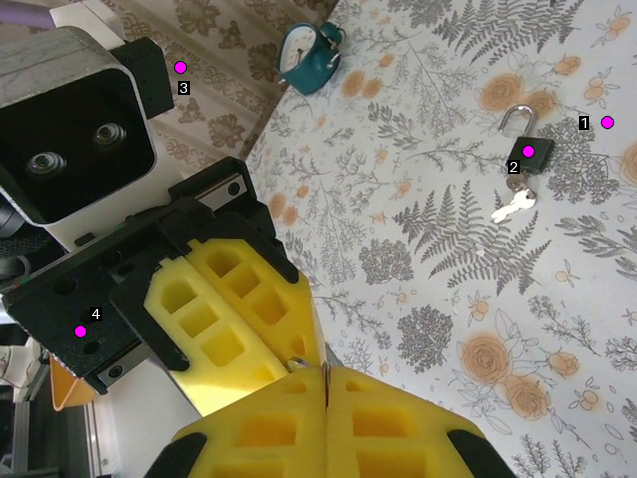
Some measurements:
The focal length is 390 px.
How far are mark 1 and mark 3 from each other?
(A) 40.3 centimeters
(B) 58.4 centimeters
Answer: (B)
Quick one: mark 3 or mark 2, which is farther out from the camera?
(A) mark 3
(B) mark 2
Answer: (A)
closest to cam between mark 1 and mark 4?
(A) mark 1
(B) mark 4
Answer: (B)
